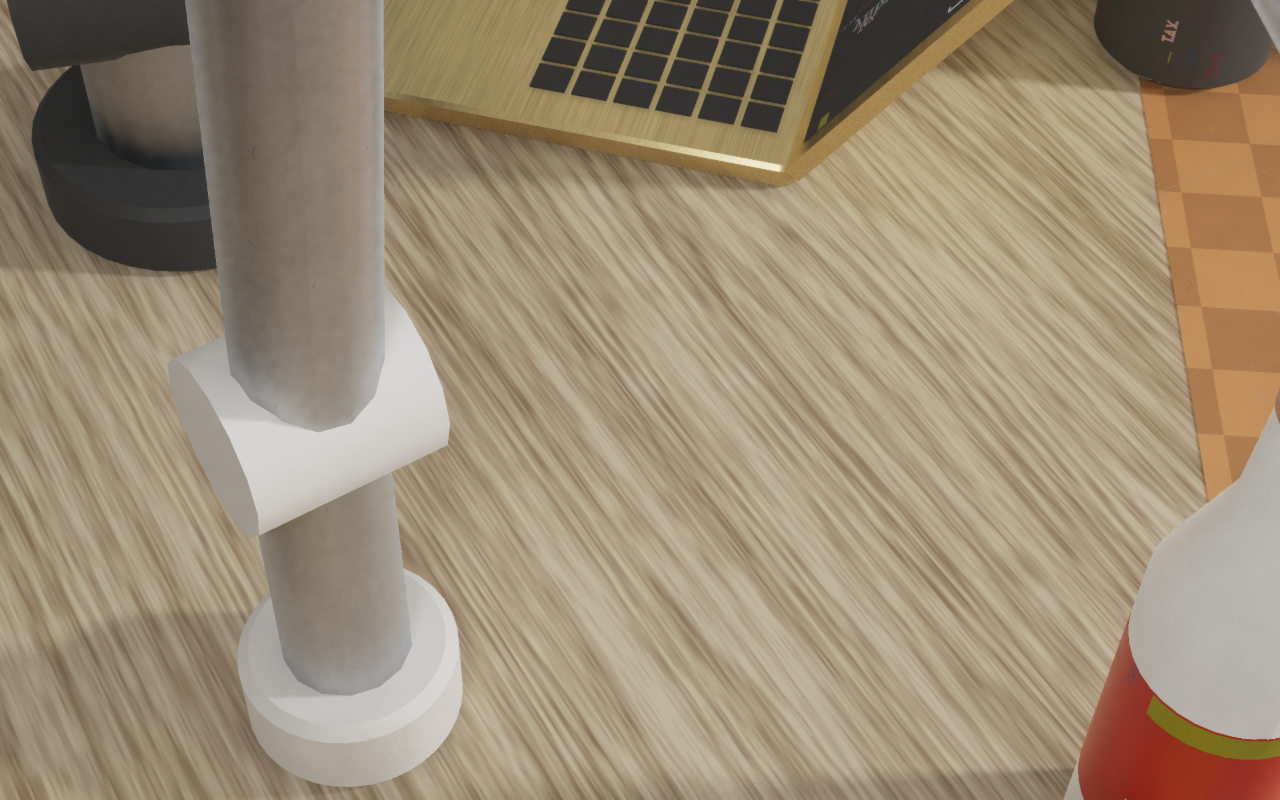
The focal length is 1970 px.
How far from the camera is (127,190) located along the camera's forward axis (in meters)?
0.781

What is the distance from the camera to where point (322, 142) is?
1.424ft

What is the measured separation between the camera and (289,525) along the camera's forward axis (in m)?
0.563

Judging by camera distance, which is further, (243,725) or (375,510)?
(243,725)

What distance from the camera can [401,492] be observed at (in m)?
0.728

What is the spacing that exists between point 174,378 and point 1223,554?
0.939 feet

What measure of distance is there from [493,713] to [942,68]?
393 mm

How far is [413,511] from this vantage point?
72.2cm

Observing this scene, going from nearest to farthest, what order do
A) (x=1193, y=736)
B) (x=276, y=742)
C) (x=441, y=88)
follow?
(x=1193, y=736), (x=276, y=742), (x=441, y=88)

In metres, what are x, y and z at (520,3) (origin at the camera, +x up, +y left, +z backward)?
(0.182, 0.055, -0.902)

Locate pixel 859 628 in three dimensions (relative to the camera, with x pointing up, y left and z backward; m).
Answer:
(-0.080, -0.077, -0.692)

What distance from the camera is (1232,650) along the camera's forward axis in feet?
1.679

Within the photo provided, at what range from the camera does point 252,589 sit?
2.289 ft

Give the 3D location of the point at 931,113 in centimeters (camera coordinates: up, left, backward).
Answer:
(12.7, -13.0, -87.5)

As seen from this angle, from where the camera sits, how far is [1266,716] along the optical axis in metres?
0.523

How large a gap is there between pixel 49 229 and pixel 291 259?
388mm

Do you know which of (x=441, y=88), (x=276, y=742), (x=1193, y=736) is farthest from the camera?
(x=441, y=88)

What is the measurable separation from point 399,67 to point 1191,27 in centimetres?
34.7

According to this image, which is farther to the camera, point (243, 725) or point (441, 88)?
point (441, 88)

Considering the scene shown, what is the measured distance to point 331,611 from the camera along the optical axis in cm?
59.3

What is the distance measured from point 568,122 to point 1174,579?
40.4 cm

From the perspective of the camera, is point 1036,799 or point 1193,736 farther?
point 1036,799

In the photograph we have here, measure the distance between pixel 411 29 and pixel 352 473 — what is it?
1.298ft
